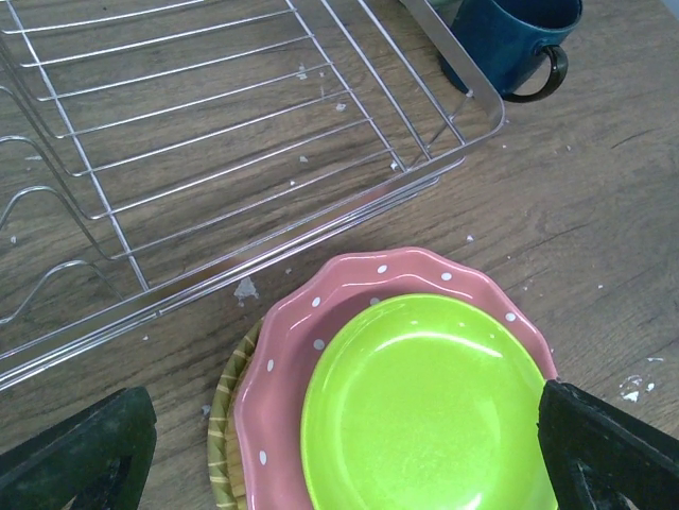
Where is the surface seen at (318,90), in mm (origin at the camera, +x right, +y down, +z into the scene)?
(-21, -141, 349)

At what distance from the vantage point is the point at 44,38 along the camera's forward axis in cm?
31.0

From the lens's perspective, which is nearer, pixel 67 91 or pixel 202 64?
pixel 67 91

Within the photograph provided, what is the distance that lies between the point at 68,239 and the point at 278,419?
177 mm

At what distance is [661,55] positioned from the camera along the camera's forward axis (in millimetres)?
475

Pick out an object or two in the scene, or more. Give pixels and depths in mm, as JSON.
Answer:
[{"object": "mug", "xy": [510, 38], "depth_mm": 319}, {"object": "green plate", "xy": [423, 404], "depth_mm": 230}, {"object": "rack", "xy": [212, 138], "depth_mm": 311}, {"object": "striped olive-yellow disc", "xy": [223, 425], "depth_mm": 222}]

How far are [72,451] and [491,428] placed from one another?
0.219 meters

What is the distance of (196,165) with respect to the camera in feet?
0.986

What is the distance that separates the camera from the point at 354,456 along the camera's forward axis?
0.210 metres

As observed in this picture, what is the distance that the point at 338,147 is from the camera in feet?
1.093

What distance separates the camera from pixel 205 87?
32.6 centimetres

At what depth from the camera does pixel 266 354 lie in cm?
21.5

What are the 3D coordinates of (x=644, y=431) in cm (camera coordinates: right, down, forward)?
(4.9, 2.8, 6.7)

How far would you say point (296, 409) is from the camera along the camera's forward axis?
21.9 centimetres

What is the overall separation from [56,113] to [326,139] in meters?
0.194

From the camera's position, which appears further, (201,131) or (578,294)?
(578,294)

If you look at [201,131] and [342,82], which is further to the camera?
[342,82]

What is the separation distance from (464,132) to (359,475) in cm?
29.0
